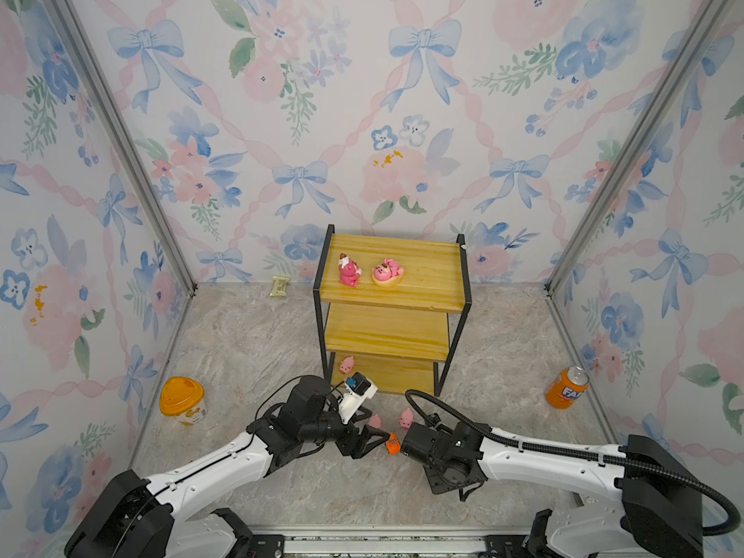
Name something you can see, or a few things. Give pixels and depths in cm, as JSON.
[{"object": "pink pig on donut toy", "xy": [386, 274], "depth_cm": 72.8}, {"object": "pink figure toy", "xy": [350, 272], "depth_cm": 71.7}, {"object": "orange lidded plastic jar", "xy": [182, 398], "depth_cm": 85.3}, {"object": "pink pig toy on shelf", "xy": [346, 364], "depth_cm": 100.2}]
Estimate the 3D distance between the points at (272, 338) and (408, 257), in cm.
48.8
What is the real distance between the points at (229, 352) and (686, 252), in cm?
108.8
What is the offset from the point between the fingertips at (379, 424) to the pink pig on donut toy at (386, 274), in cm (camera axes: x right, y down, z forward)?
0.9, -30.3, -5.9
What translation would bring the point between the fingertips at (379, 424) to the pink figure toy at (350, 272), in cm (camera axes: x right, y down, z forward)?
-6.0, -30.4, -6.9
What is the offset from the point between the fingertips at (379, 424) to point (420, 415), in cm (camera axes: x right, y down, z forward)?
8.3, -2.3, -1.9
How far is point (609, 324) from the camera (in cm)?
99.9
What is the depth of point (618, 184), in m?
0.944
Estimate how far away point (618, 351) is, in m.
0.960
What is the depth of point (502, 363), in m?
1.045
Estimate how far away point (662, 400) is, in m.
0.828
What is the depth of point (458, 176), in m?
0.976
